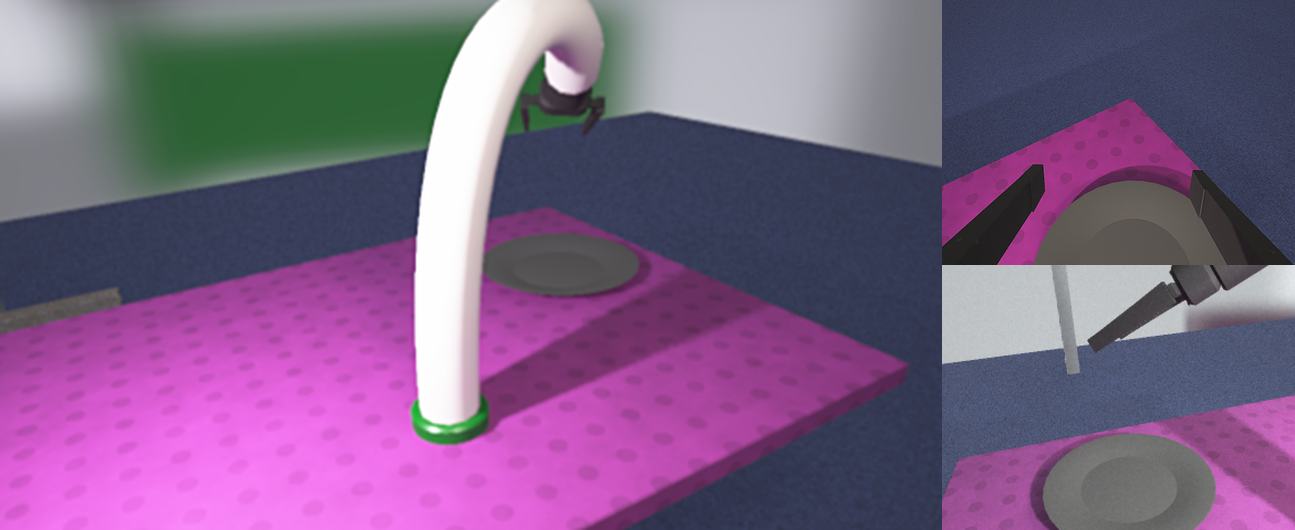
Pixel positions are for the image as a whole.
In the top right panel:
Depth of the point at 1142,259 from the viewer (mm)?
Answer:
327 mm.
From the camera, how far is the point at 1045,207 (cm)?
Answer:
38.7 cm.
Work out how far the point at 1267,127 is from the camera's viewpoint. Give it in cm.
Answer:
159.4 cm.
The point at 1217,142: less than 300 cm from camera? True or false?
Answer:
True.
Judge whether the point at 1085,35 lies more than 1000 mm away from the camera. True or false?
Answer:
True.
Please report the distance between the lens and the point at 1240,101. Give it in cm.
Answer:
176.3 cm.
